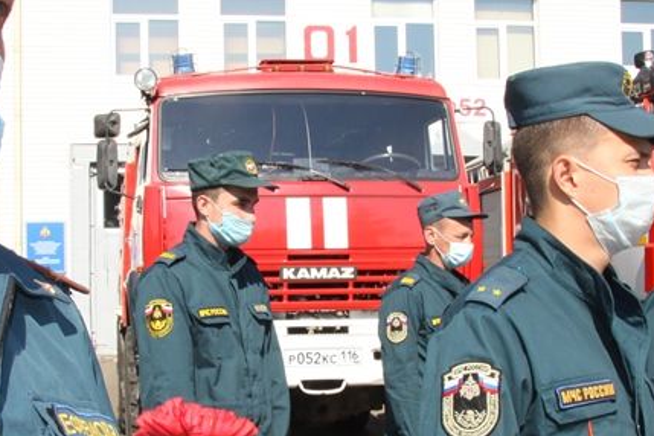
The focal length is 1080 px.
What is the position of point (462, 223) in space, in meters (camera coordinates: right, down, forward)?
(0.78, 0.03, 6.25)

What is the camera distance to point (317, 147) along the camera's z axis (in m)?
8.52

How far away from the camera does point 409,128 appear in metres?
8.80

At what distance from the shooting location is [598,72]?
2732mm

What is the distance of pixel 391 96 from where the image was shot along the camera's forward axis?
8.83 metres

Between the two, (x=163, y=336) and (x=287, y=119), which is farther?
(x=287, y=119)

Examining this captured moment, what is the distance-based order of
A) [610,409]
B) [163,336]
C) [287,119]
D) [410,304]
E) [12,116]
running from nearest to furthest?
[610,409] < [163,336] < [410,304] < [287,119] < [12,116]

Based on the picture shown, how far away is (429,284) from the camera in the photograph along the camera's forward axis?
18.8ft

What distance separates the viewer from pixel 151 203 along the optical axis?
804 centimetres

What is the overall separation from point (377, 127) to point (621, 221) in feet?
20.1

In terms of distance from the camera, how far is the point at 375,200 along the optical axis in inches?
326

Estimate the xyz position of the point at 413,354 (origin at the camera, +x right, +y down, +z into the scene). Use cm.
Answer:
(45, 71, 560)

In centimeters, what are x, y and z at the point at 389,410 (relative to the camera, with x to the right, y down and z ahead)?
(33, 101, 561)

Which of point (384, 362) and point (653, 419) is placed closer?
point (653, 419)

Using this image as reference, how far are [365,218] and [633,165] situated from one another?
5565 mm

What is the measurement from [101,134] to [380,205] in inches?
92.6

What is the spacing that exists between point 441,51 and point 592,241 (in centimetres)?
1906

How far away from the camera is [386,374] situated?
224 inches

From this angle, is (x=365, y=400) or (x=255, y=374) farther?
(x=365, y=400)

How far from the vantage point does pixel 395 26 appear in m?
21.3

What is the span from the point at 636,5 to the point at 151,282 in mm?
19938

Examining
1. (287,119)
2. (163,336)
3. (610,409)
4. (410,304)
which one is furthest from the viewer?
(287,119)

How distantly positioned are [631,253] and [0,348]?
800cm
